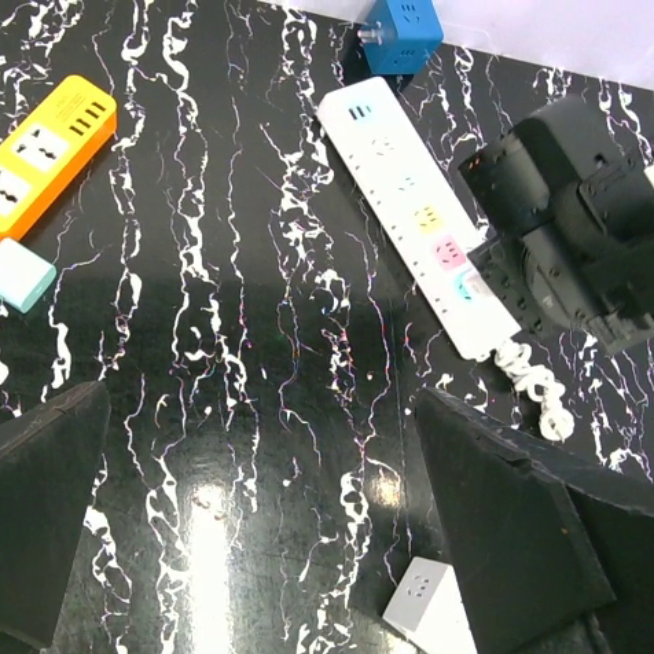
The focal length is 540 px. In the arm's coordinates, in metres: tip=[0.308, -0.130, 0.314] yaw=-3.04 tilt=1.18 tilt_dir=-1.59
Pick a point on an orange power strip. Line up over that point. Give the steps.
Orange power strip: pixel (35, 154)
Going straight down, the gripper lands at: (154, 465)
Offset right in the picture ≈ -0.117 m
Offset up in the picture ≈ 0.239 m
Picture right, in the arm's axes = (cos(yaw), sin(yaw)) = (cos(-3.04), sin(-3.04)) = (-0.995, -0.101)
Picture up, in the arm's axes = (-sin(yaw), cos(yaw)) = (0.101, -0.995)
Move = offset right * picture right + offset up * picture up = -0.117 * (-0.995, -0.101) + 0.239 * (0.101, -0.995) = (0.141, -0.226) m
Goal = tip + move = (0.308, -0.130) + (0.141, -0.226) = (0.449, -0.356) m
Length of the move = sqrt(0.141^2 + (-0.226)^2) = 0.266 m
Lined up already (within 0.02 m)? 0.266 >= 0.02, so no
